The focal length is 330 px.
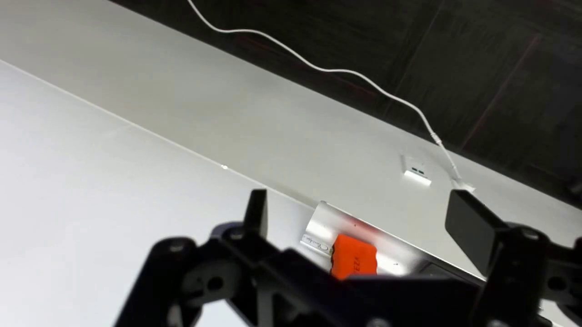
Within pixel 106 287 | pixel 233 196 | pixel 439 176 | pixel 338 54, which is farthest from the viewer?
pixel 338 54

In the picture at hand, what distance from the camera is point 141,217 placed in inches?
16.68

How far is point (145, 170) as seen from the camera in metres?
0.504

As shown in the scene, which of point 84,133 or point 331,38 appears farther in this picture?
point 331,38

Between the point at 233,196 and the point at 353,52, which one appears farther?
the point at 353,52

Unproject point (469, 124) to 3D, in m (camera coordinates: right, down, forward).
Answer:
(0.655, -0.148, 1.235)

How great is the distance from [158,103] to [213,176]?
268 millimetres

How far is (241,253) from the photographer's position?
0.105 metres

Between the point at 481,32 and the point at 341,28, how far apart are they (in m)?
0.474

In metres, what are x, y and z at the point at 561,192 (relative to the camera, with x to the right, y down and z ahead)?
(1.004, 0.106, 1.250)

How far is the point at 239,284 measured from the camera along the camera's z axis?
11.6 centimetres

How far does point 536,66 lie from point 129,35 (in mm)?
1349

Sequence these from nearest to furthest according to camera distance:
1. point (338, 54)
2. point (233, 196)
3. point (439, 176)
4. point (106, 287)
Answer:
point (106, 287) → point (233, 196) → point (439, 176) → point (338, 54)

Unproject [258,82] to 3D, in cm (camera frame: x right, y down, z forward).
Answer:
(-11.6, -27.9, 114.4)

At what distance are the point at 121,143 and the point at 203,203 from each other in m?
0.183

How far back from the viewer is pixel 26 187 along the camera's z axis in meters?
0.412

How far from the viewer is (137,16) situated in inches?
53.36

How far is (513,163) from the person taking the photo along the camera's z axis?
125.0 cm

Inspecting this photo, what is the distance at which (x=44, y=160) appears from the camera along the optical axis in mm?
458

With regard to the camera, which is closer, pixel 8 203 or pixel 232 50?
pixel 8 203

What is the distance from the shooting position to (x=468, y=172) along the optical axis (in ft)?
3.741

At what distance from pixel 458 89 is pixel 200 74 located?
898mm

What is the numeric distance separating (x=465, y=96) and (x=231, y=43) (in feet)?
3.031
